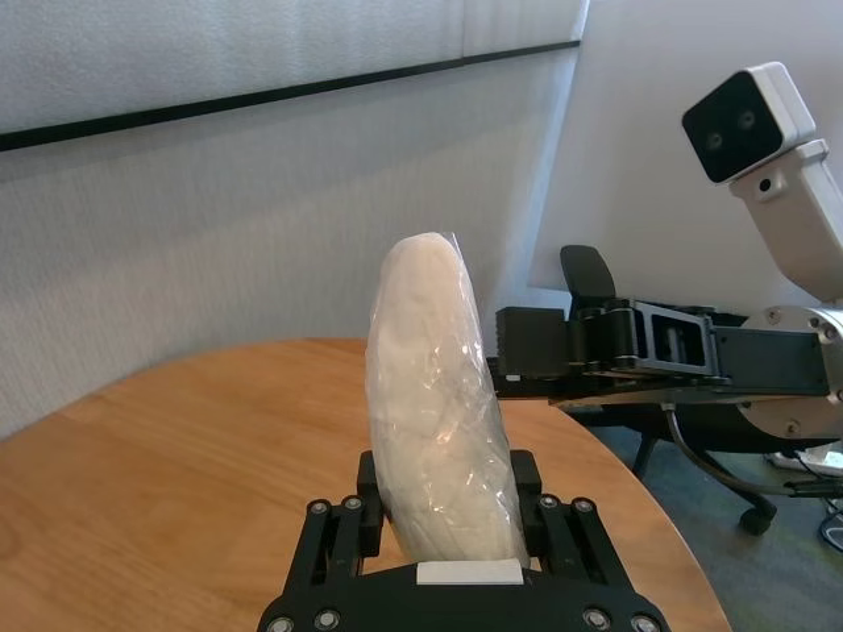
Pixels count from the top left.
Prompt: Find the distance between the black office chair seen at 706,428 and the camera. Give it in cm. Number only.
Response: 92.5

